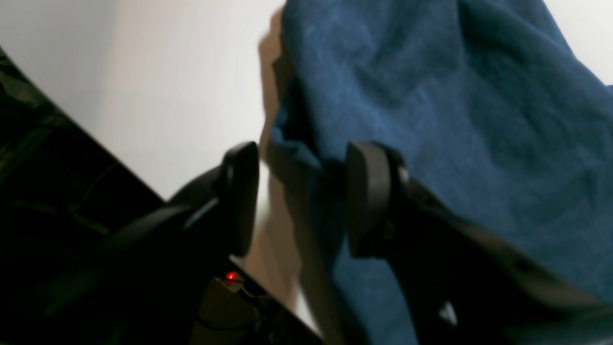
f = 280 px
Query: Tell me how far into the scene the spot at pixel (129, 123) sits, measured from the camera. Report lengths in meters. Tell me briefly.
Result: The spot at pixel (129, 123) lies at roughly 0.124 m from the camera.
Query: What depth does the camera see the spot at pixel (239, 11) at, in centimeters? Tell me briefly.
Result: Relative to the camera, the spot at pixel (239, 11) sits at a depth of 14.0 cm.
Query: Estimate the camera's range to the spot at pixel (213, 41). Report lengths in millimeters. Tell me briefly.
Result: The spot at pixel (213, 41) has a depth from the camera of 136 mm.
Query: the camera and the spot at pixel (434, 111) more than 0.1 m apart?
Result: Yes.
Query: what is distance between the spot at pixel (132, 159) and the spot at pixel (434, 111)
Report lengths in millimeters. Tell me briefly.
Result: The spot at pixel (132, 159) and the spot at pixel (434, 111) are 156 mm apart.
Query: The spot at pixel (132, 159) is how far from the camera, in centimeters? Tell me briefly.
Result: The spot at pixel (132, 159) appears at a camera distance of 12.3 cm.
